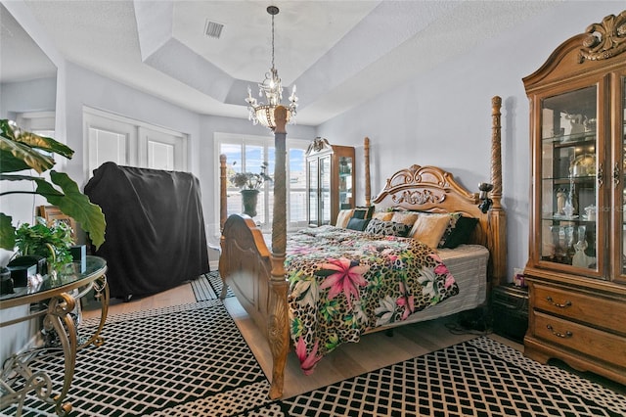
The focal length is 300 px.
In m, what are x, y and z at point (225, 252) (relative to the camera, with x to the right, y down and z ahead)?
(-0.98, 0.49, 3.39)

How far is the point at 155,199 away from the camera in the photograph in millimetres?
3762

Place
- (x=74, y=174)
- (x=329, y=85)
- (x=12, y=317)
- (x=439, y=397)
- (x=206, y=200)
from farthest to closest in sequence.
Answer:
(x=206, y=200) → (x=329, y=85) → (x=74, y=174) → (x=12, y=317) → (x=439, y=397)

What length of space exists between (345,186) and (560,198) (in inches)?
119

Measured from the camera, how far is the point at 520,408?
1659mm

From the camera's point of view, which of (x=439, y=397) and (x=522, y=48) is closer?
(x=439, y=397)

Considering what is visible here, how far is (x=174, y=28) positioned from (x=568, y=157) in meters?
3.71

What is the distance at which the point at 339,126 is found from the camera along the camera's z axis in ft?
17.4

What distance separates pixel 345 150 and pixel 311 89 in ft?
3.47

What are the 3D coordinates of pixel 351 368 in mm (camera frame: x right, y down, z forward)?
(267, 1103, 2084)

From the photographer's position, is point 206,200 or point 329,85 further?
point 206,200

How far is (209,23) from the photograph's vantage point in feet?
10.0

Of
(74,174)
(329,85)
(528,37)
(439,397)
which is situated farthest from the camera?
(329,85)

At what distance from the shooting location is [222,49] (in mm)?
3555

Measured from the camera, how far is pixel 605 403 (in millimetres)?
1691

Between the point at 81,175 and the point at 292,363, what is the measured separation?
3.11 metres

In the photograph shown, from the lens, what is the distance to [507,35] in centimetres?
276

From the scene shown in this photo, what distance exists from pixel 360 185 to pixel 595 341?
132 inches

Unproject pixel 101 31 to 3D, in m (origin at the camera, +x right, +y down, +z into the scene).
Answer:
(-1.86, -1.55, 2.65)

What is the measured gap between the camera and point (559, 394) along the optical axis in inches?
69.7

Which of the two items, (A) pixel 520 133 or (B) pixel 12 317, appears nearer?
(B) pixel 12 317

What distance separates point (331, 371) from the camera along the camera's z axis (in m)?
2.05

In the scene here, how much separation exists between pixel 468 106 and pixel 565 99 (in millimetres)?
1085
